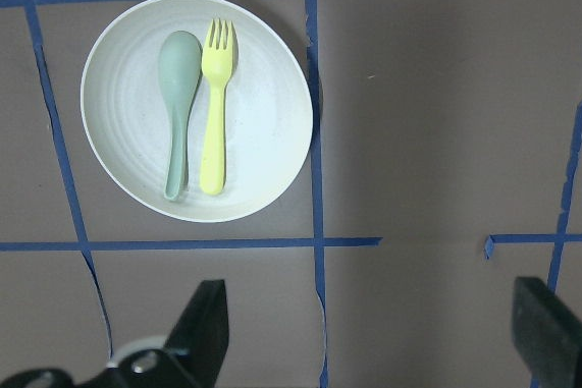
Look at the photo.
Is the arm lined up on the plate at pixel column 268, row 128, give or take 3 cm? Write 1 for yes and 0 for no.
0
Hey, is the spoon at pixel column 179, row 57 within 10 cm of your fingertips right now? Write 1 for yes and 0 for no.
0
Report the horizontal and vertical correction that brings the gripper in line with the fork at pixel column 218, row 45. Answer in cm.
left by 11.5; up by 9.4
What's the distance to the plate at pixel column 268, row 128 from the camera position? Answer in cm. Digits only.
43.4
